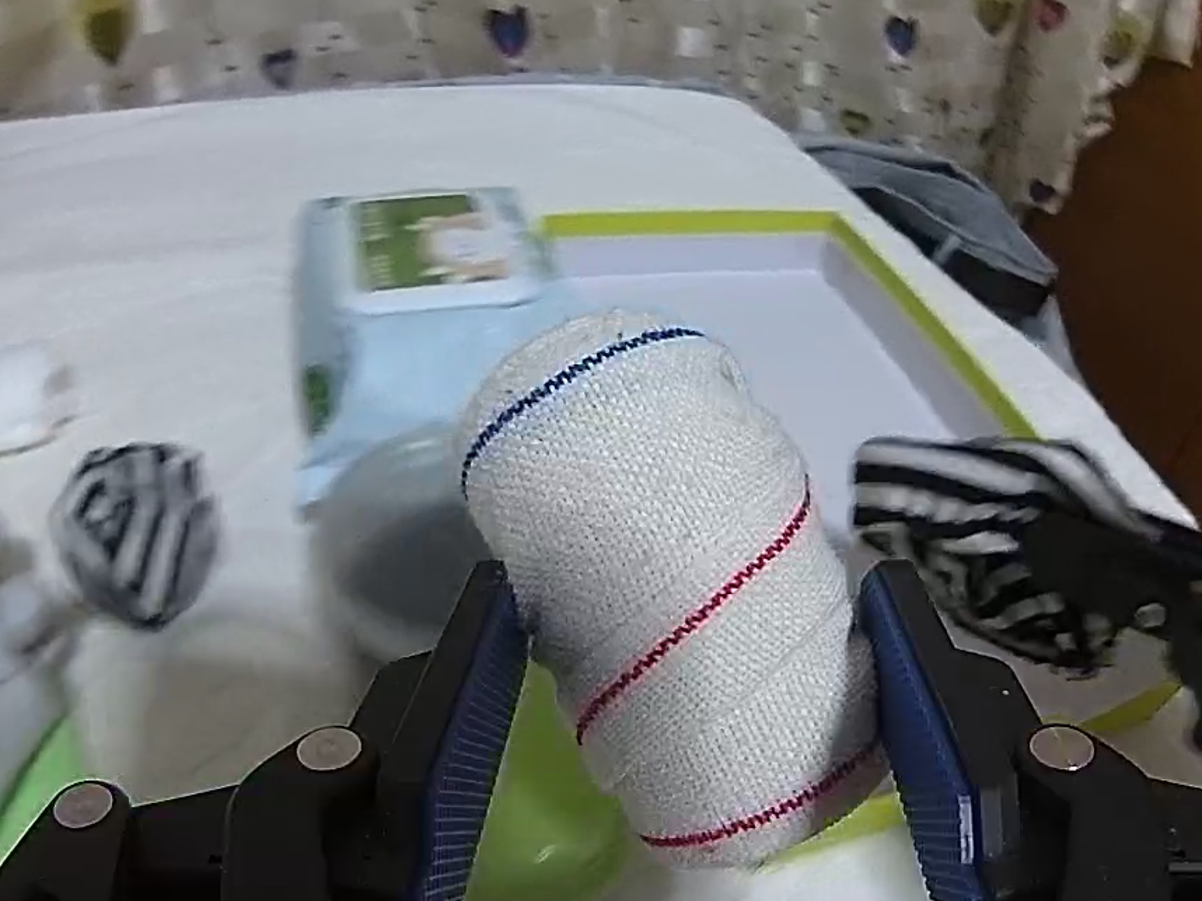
width (the white bandage): 4.1 centimeters.
distance from camera to the white bandage: 10.3 centimeters.
